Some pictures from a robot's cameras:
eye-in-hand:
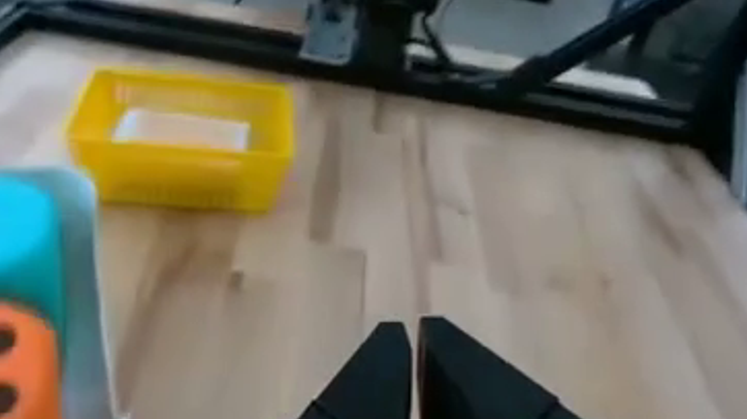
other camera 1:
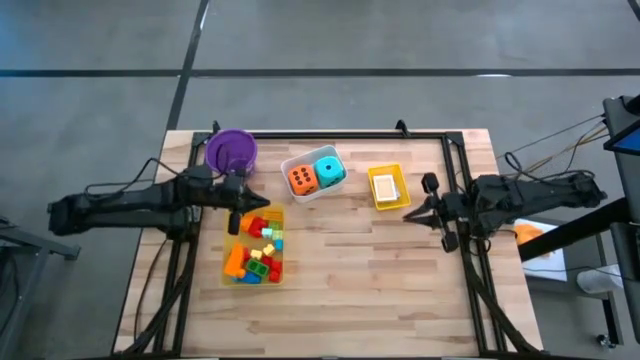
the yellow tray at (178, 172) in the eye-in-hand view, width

Around 15 cm.

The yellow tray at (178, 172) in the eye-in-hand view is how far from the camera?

Around 46 cm.

